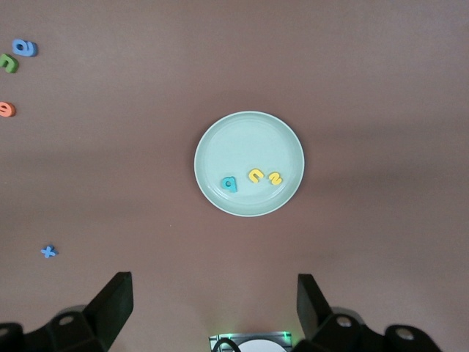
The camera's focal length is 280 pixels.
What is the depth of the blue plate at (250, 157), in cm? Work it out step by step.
True size ≈ 19.8 cm
Edges: (194, 163), (303, 163)
Apparent size = 303 − 194 = 109 px
Depth = focal length × true size / apparent size = 280 × 19.8 / 109 = 50.9 cm
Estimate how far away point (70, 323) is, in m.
0.104
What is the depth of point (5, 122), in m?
0.515
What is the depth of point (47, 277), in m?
0.627
